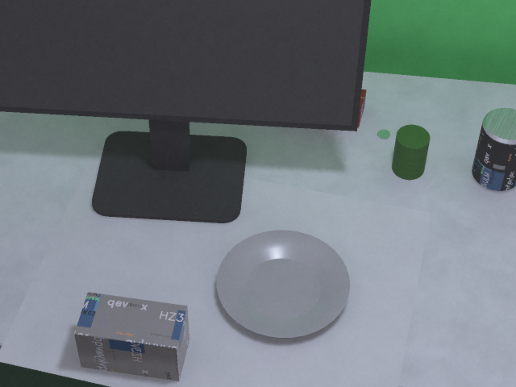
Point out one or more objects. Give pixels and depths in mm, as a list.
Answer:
- monitor (183, 85): 1504 mm
- cylinder (410, 151): 1612 mm

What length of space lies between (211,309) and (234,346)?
2.67 inches

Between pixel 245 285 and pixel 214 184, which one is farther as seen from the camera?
pixel 214 184

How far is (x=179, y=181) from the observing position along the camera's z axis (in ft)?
5.374

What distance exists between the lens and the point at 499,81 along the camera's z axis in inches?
74.35

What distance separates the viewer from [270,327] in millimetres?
1463

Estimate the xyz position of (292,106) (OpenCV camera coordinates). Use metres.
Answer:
(0.048, -0.120, 1.521)

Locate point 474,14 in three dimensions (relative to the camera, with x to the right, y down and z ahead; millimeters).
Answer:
(353, -291, 1789)

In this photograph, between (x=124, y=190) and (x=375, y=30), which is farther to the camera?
(x=375, y=30)

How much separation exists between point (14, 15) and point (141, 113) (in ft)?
0.748

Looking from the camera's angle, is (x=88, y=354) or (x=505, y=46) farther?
(x=505, y=46)

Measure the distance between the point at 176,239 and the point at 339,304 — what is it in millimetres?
260

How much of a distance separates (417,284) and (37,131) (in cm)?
63.9

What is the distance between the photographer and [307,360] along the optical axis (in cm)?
144.5

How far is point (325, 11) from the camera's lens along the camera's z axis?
1391mm

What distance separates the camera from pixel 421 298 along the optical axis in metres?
1.513

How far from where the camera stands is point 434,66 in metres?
1.881

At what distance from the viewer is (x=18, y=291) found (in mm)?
1516
